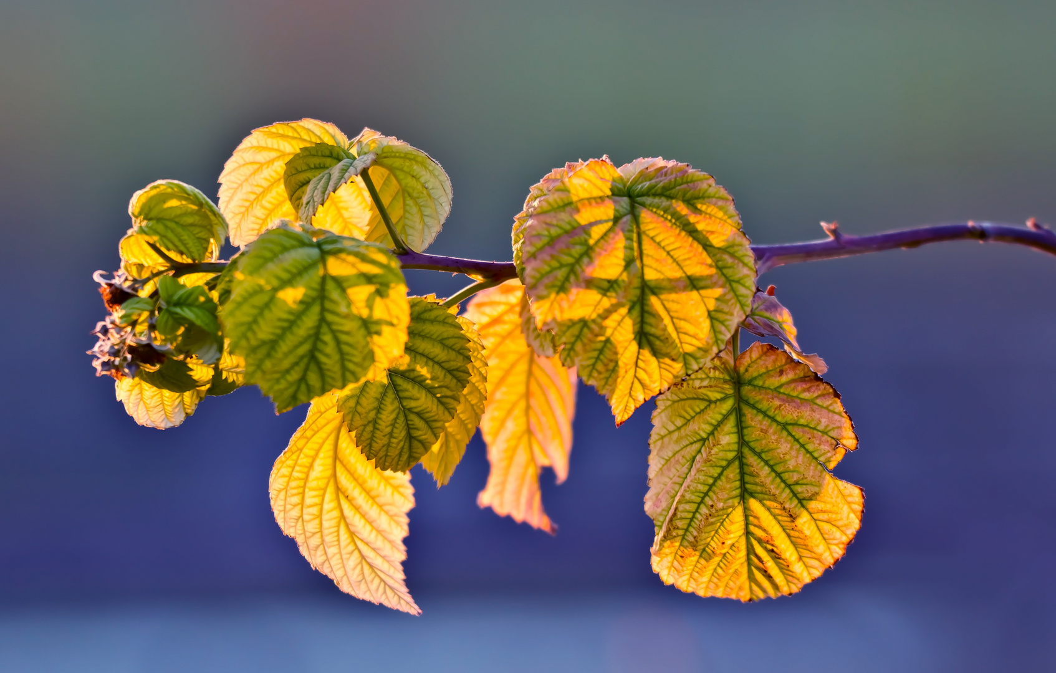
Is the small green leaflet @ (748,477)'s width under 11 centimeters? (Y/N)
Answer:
Y
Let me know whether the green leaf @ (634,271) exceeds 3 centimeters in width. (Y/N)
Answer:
Y
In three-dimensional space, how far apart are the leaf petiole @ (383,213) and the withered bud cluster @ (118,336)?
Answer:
About 6.6 centimeters
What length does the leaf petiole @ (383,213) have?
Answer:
About 2.3 centimeters
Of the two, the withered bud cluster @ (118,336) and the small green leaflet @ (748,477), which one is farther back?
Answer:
The small green leaflet
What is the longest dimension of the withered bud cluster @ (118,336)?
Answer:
About 2.2 centimeters
